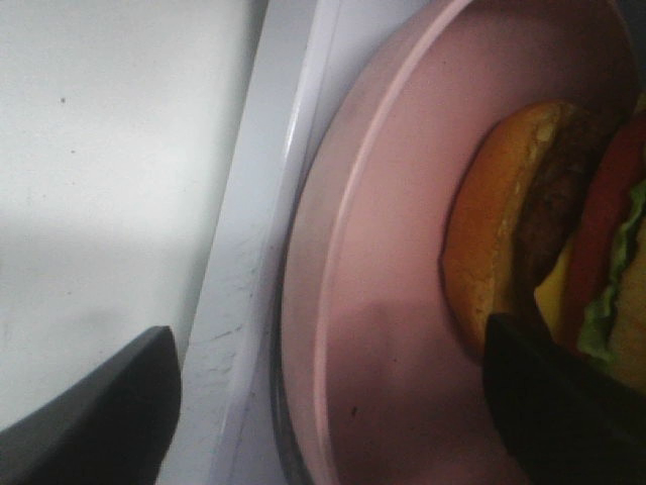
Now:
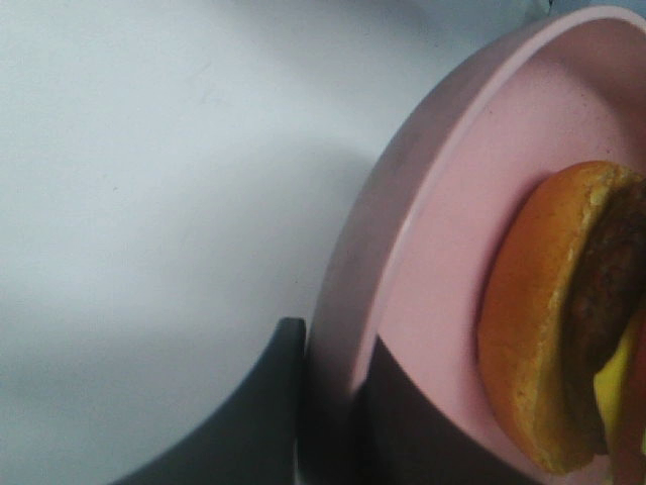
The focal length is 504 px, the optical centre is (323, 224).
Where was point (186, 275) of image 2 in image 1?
out of view
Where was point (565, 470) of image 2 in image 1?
out of view
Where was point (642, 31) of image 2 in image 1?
out of view
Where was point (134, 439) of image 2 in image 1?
out of view
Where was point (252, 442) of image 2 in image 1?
on the gripper
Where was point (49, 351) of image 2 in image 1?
out of view
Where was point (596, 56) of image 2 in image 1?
out of view
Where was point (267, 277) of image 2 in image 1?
out of view
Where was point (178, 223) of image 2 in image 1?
out of view
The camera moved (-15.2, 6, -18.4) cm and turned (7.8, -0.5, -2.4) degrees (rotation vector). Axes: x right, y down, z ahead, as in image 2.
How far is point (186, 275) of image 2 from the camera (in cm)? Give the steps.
Same point in image 1: out of view, so can't triangulate
Estimated depth: about 21.5 cm
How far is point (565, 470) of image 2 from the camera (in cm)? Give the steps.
Same point in image 1: out of view, so can't triangulate
Estimated depth: about 14.6 cm
